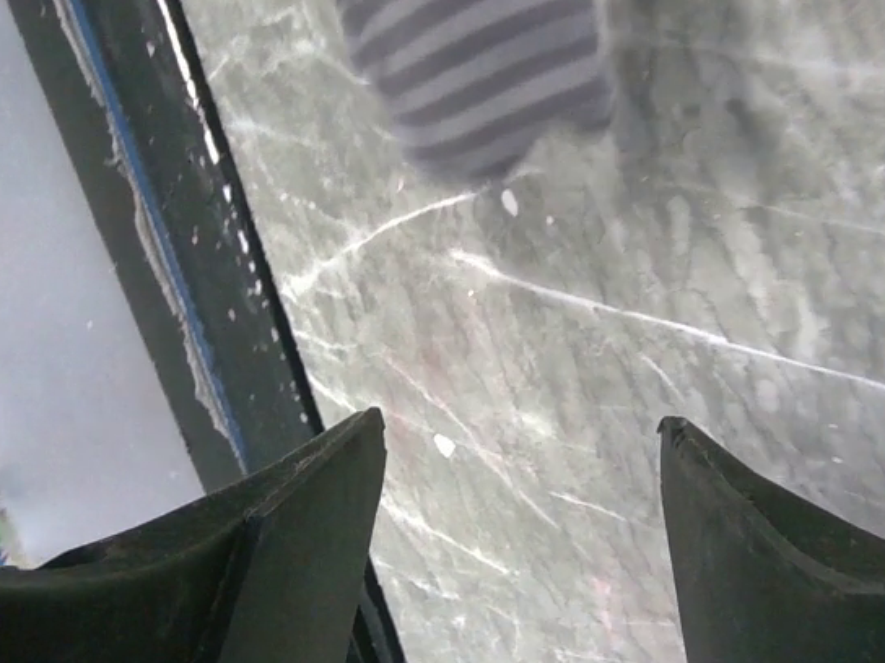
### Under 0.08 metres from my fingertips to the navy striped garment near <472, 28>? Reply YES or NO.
NO

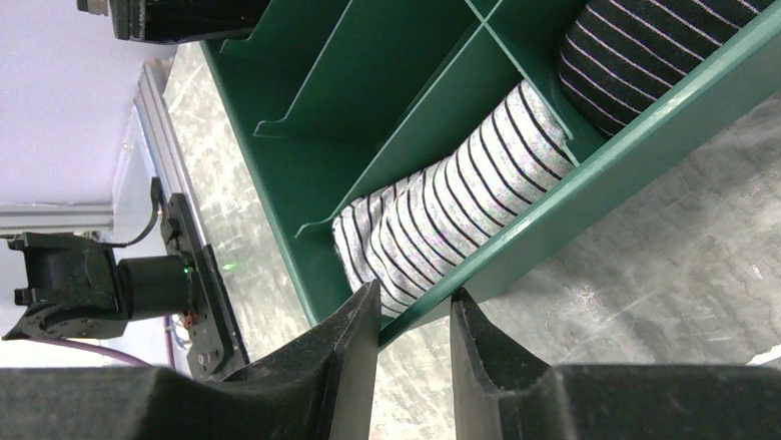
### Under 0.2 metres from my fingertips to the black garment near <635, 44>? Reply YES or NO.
YES

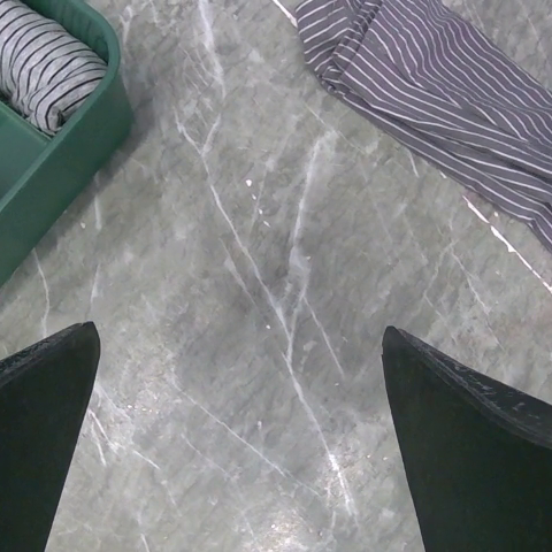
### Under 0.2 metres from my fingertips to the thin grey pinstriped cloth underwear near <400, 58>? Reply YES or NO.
NO

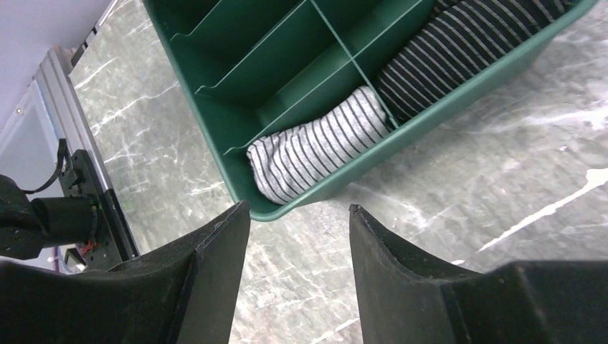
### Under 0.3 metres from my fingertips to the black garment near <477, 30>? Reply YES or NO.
YES

